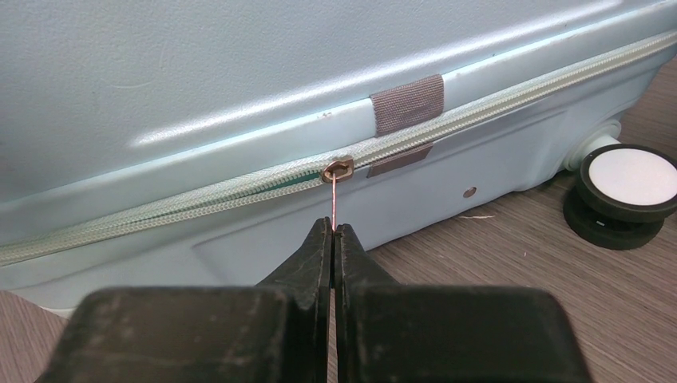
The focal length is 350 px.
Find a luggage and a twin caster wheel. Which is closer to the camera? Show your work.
Luggage: pixel (187, 108), depth ≈ 11.5 cm
Twin caster wheel: pixel (621, 199), depth ≈ 20.6 cm
Compare the depths: 11.5 < 20.6
Closer to the camera: luggage
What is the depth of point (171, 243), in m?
0.144
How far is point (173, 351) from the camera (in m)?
0.031
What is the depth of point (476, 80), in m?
0.147
